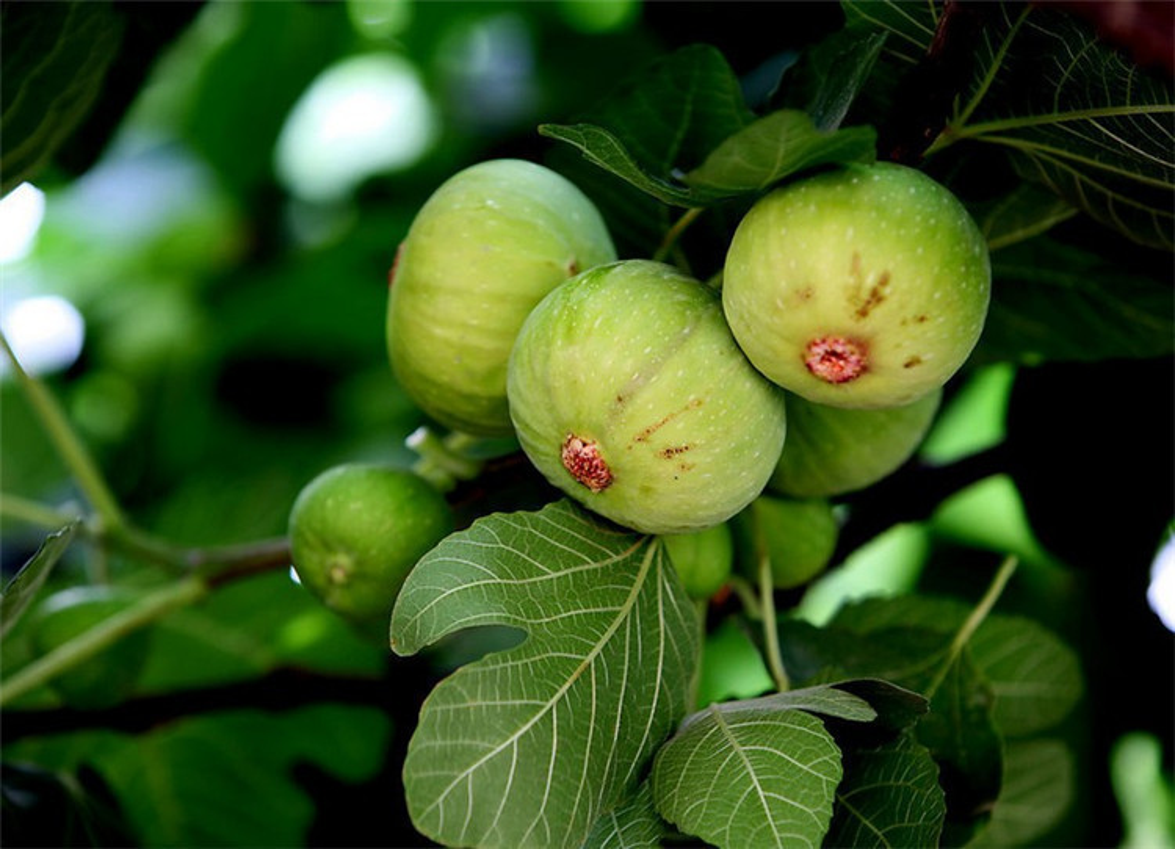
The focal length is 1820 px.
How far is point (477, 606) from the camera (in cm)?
30.4
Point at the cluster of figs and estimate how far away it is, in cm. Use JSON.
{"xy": [688, 343], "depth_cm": 30.2}
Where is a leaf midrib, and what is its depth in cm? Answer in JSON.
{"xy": [569, 682], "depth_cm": 31.1}
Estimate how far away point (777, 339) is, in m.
0.293
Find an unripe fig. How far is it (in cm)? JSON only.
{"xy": [481, 282], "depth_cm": 33.3}
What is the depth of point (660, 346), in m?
0.300
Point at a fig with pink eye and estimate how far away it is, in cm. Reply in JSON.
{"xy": [644, 401], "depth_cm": 30.0}
